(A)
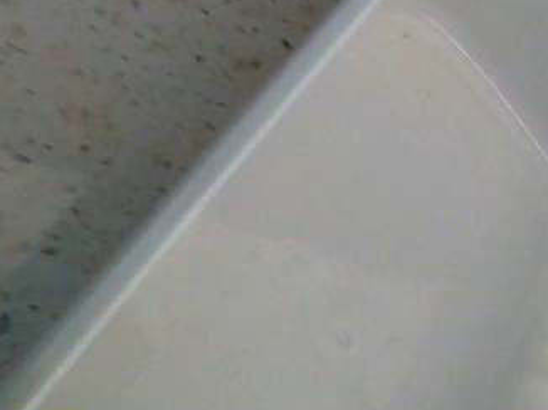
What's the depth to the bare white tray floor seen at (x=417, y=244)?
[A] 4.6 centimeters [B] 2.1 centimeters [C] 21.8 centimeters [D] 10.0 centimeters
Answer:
[C] 21.8 centimeters
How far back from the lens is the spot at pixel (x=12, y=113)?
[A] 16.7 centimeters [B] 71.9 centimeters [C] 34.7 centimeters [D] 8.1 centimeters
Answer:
[A] 16.7 centimeters
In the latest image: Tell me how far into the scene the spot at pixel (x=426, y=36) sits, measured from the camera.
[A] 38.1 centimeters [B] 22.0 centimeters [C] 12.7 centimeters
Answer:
[B] 22.0 centimeters
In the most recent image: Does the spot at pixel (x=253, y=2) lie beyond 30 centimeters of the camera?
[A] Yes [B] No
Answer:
[B] No
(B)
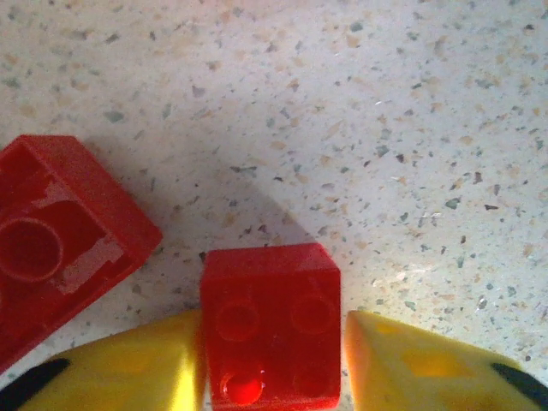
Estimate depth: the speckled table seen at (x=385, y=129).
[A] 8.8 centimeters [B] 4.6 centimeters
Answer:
[A] 8.8 centimeters
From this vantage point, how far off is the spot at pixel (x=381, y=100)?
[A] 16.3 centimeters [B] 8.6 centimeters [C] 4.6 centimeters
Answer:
[B] 8.6 centimeters
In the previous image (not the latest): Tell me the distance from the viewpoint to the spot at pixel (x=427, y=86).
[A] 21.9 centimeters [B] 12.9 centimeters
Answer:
[A] 21.9 centimeters
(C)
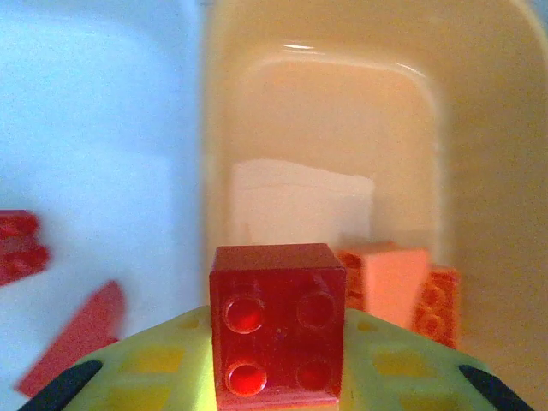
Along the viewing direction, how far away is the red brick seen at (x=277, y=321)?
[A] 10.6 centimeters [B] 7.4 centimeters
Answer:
[B] 7.4 centimeters
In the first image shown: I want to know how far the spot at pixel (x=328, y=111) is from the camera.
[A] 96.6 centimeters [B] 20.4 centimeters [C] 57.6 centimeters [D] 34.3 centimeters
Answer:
[B] 20.4 centimeters
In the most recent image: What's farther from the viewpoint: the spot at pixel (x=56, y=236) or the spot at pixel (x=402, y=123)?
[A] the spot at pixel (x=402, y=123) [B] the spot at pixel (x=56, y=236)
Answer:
[A] the spot at pixel (x=402, y=123)
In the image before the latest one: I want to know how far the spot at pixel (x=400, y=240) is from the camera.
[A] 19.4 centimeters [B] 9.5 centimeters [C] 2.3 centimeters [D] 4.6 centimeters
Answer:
[B] 9.5 centimeters
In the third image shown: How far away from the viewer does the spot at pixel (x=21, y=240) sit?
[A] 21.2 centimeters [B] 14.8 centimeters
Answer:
[B] 14.8 centimeters
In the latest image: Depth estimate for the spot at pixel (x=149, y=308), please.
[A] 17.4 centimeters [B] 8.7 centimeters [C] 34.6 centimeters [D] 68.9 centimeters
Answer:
[A] 17.4 centimeters
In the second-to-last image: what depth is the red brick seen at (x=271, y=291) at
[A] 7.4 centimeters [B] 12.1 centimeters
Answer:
[A] 7.4 centimeters
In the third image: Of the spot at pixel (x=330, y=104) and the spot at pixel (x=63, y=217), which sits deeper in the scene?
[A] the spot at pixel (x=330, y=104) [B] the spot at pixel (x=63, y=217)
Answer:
[A] the spot at pixel (x=330, y=104)
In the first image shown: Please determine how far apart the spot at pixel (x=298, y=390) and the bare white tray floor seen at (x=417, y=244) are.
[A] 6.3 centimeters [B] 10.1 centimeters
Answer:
[A] 6.3 centimeters
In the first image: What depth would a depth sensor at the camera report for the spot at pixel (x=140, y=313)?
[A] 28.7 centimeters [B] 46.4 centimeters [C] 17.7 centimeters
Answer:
[C] 17.7 centimeters
